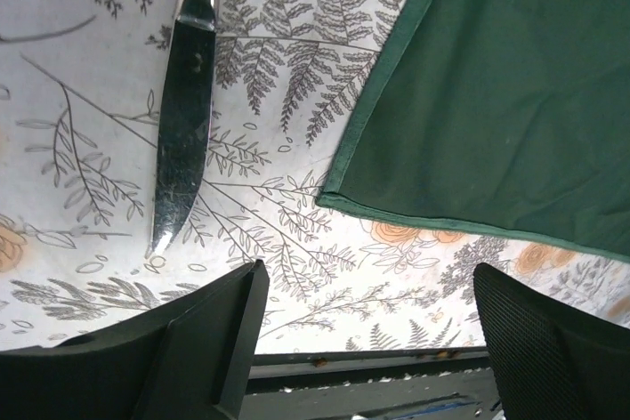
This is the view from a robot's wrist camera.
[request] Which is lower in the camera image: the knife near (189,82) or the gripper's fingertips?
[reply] The gripper's fingertips
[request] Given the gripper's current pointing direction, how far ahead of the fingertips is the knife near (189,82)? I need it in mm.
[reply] Roughly 31 millimetres
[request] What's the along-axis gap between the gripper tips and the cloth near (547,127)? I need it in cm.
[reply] Roughly 9.6 centimetres
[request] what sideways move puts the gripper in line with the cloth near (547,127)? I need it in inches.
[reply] Right by 4.0 inches
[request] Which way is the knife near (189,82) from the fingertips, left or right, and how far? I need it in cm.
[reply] Left by 5.8 centimetres
